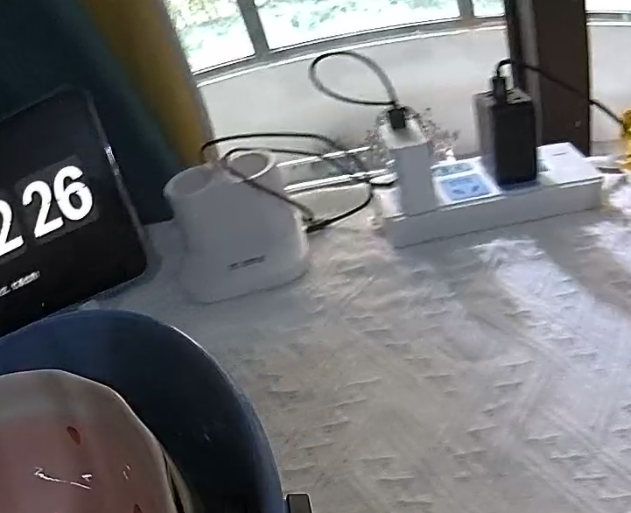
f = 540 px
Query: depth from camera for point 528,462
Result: 9.4 in
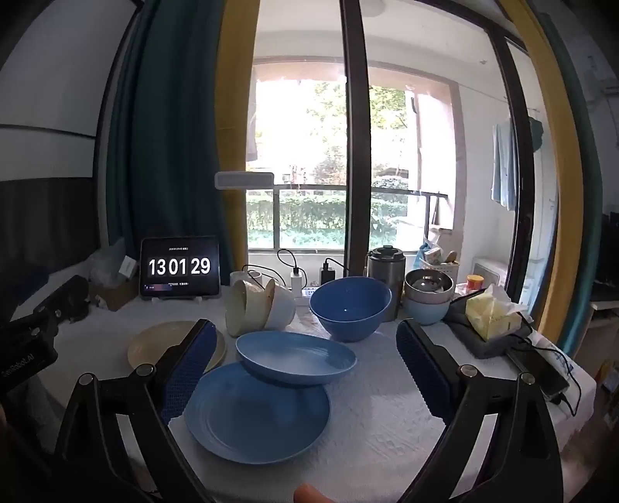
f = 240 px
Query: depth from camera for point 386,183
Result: 81.2 in
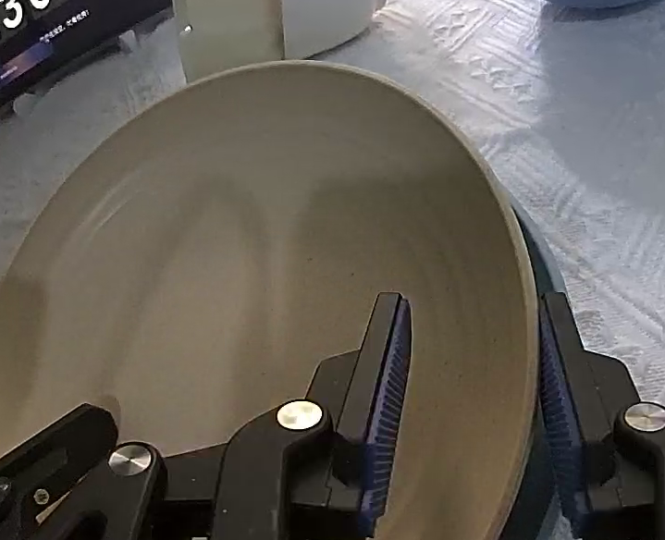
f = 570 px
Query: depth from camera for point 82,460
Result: 6.3 in
